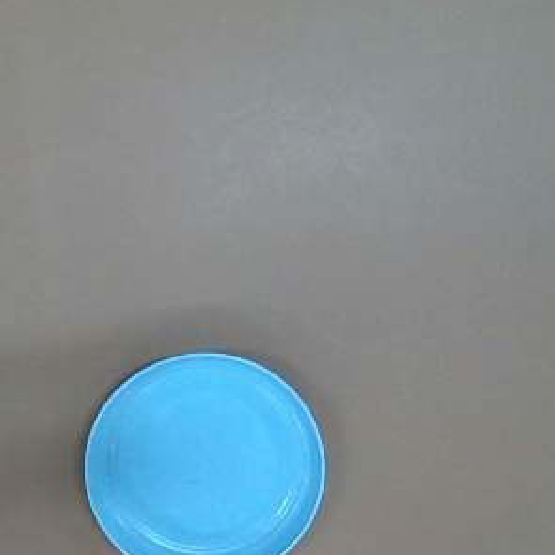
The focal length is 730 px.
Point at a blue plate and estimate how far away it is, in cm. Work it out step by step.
Position in the image: (204, 456)
Edge pixels: (122, 385), (287, 550)
Apparent size = sqrt((287 - 122)**2 + (550 - 385)**2) = 233 px
Actual size ~ 19.5 cm
Depth = focal length * actual size / apparent size = 730 * 19.5 / 233 = 61.1 cm
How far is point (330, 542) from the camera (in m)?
0.630
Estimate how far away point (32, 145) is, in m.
0.586
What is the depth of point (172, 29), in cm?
57.3
